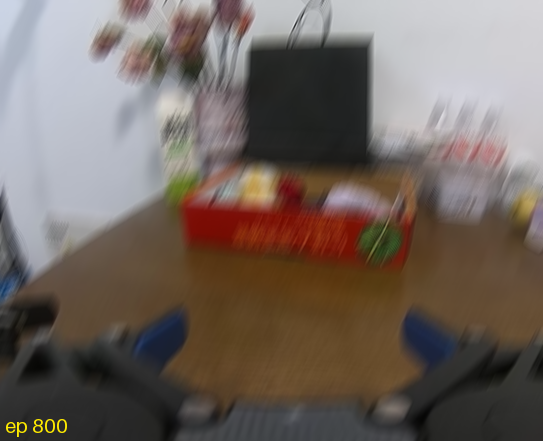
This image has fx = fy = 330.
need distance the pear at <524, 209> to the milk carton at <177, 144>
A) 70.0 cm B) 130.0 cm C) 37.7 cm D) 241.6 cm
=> A) 70.0 cm
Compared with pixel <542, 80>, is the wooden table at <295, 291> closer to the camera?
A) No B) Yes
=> B) Yes
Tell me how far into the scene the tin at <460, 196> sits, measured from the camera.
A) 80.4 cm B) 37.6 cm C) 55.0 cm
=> C) 55.0 cm
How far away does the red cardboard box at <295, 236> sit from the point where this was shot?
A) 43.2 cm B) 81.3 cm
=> A) 43.2 cm
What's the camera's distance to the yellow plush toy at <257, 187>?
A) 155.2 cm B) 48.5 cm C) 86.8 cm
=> B) 48.5 cm
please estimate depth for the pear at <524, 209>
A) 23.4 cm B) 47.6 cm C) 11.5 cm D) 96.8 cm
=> B) 47.6 cm
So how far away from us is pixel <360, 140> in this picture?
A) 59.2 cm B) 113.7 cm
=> A) 59.2 cm
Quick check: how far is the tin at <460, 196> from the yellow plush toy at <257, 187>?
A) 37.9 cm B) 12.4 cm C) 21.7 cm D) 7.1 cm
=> A) 37.9 cm
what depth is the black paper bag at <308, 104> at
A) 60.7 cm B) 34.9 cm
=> A) 60.7 cm
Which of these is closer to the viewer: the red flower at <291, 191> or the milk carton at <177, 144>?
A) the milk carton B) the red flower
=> B) the red flower
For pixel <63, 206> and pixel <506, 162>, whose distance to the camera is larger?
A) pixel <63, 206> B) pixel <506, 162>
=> A) pixel <63, 206>
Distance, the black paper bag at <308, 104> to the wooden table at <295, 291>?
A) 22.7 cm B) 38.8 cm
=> B) 38.8 cm
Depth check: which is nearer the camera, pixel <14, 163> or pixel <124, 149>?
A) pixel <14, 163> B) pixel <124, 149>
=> B) pixel <124, 149>
